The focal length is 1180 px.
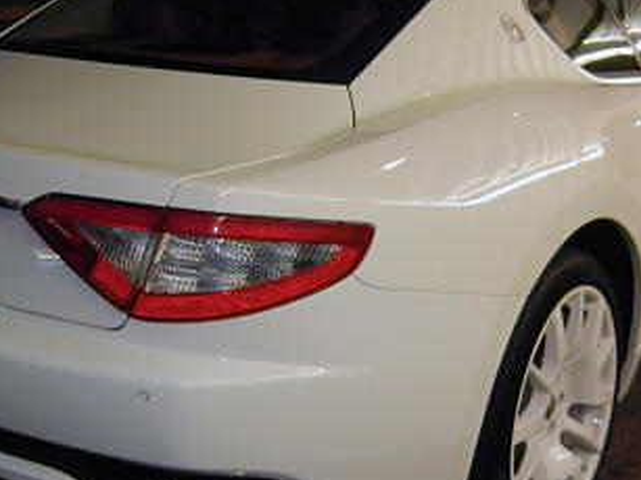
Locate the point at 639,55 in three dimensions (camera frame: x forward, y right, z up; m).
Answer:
(3.37, 0.91, 0.53)

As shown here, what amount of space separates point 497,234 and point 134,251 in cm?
76

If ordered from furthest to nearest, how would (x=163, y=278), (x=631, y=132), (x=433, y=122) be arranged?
(x=631, y=132) > (x=433, y=122) > (x=163, y=278)

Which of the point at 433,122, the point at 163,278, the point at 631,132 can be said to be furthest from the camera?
the point at 631,132

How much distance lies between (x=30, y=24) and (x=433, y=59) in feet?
4.55

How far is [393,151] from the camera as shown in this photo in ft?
7.80

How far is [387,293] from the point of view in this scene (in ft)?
7.35

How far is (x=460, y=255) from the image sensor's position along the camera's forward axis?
7.76 feet

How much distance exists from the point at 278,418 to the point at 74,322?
43cm

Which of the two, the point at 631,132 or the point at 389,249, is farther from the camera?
the point at 631,132

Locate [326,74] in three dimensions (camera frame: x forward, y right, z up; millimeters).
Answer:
(2654, 14, 374)

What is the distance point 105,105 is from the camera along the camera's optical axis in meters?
2.57

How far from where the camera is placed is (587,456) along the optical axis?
3.00 m

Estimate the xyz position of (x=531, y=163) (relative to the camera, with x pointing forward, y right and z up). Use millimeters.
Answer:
(2609, 462, 168)

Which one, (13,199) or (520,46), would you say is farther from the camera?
(520,46)

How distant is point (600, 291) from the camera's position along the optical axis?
289 cm

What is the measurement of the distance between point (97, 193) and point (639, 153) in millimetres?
1511

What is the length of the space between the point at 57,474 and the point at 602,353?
1.40m

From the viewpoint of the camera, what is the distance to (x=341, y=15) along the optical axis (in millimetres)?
3073

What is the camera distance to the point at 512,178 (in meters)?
2.53

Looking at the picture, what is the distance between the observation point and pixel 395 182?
229cm

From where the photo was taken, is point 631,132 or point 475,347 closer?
point 475,347

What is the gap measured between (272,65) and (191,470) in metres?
1.07
